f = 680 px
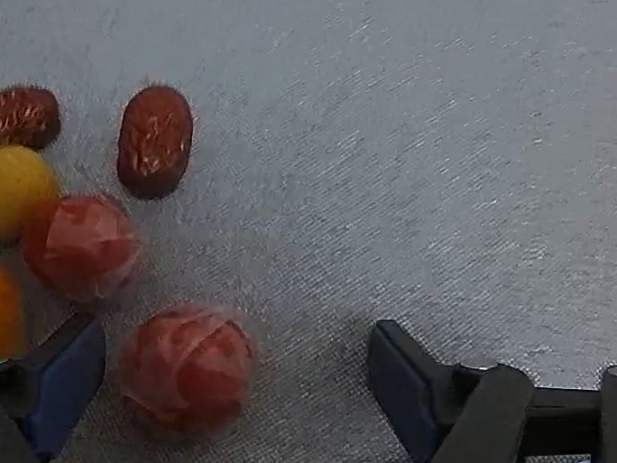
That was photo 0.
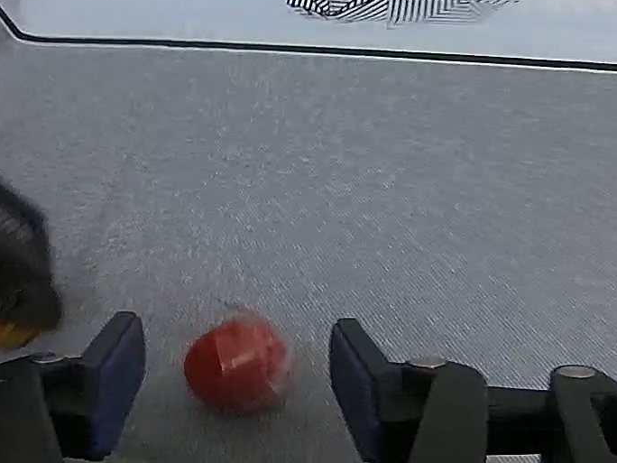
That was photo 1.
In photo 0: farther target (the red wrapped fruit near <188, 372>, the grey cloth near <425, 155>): grey cloth
